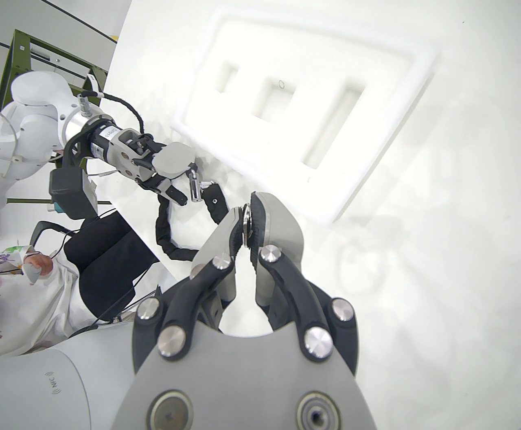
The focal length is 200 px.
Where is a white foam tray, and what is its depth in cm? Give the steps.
Location: (297, 100)
Endpoints: (245, 176), (335, 20)
Size in pixels = √((335 − 245)² + (176 − 20)²) = 180 px
Real size ≈ 20.2 cm
Distance = focal length × real size / size in pixels = 200 × 20.2 / 180 = 22.4 cm
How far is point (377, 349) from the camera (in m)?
0.225
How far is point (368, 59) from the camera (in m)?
0.189
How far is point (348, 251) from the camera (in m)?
0.241
